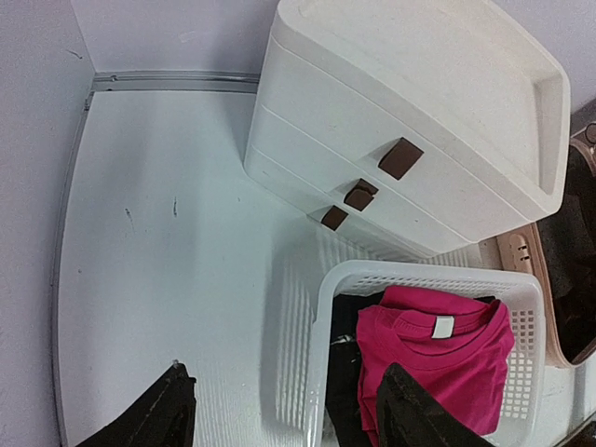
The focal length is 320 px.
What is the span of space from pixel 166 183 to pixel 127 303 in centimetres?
15.7

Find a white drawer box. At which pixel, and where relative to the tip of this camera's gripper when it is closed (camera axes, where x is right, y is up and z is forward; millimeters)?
(419, 121), offset (87, 118, 102)

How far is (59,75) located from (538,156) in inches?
21.17

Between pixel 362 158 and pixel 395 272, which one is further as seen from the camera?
pixel 395 272

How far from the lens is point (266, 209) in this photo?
40.5cm

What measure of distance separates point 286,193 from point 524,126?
0.28 metres

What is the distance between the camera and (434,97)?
0.663 ft

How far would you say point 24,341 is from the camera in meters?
0.25

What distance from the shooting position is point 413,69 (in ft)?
0.67

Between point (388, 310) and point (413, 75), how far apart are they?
0.715 feet

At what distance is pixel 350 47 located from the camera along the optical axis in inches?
7.30

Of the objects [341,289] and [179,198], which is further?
[179,198]

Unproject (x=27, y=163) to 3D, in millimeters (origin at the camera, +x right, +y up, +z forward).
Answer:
(-290, 61, 264)

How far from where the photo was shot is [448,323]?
1.080ft

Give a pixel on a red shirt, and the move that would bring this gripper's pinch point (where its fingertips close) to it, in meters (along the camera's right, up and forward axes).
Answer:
(438, 358), offset (0.175, -0.113, 0.230)

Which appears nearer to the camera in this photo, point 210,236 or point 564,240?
point 210,236

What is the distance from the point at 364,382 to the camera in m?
0.31

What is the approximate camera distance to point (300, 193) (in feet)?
1.22

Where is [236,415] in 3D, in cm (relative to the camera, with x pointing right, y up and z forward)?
(-6.4, -23.3, 32.4)

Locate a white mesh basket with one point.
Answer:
(321, 372)
